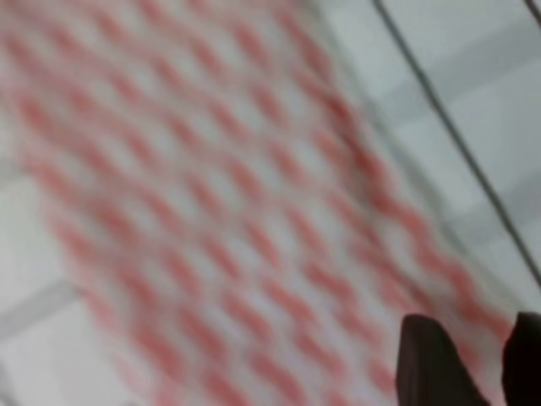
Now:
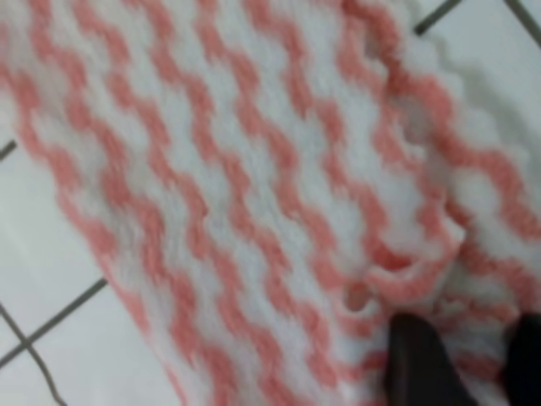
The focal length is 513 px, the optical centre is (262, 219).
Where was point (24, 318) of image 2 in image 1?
out of view
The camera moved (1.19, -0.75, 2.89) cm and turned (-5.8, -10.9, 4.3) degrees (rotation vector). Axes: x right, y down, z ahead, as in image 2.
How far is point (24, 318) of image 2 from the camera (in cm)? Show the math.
In image 1: out of view, so can't triangulate
Depth by eye ≈ 14.9 cm
